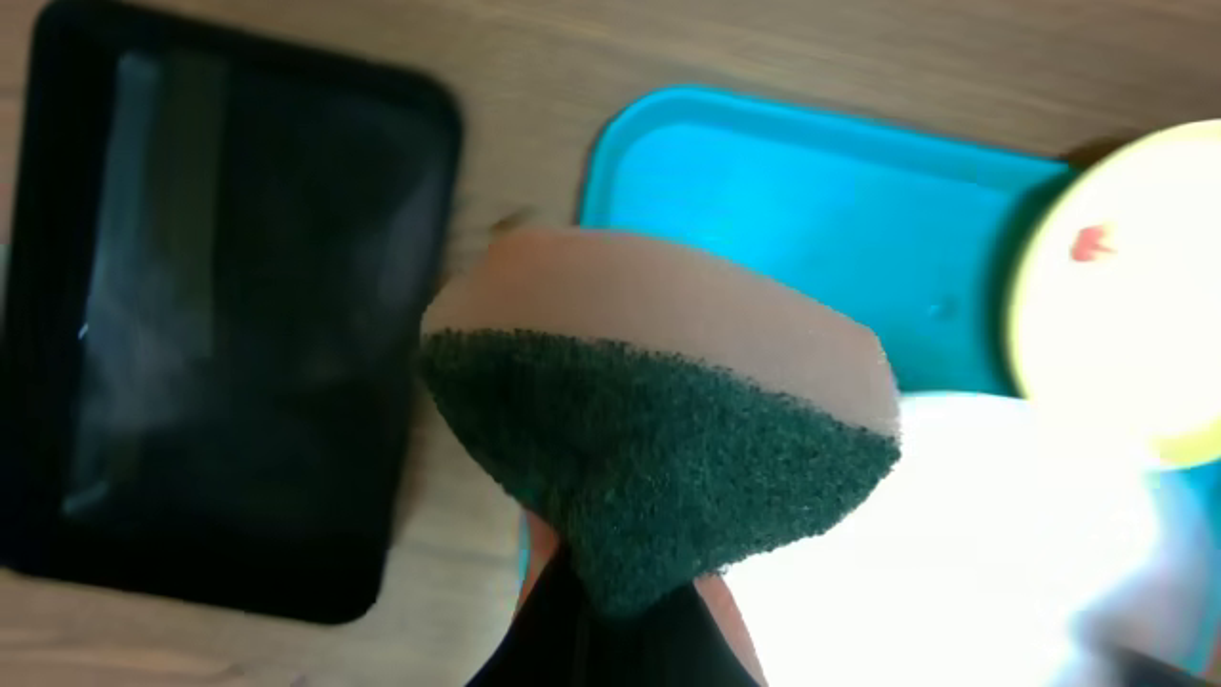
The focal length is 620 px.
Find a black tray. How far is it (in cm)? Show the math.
Pixel: (239, 159)
Edge pixels: (163, 594), (255, 38)
Size in the image = √((255 − 163)² + (594 − 38)²) = 564 px
True size ≈ 27.4 cm
Distance from the camera = focal length × true size ÷ size in the image = 620 × 27.4 ÷ 564 = 30.1 cm
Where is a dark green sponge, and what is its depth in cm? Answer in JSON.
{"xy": [683, 468], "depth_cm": 6.6}
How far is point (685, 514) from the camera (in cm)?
6.8
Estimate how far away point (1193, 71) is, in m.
0.34
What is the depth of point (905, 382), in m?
0.35
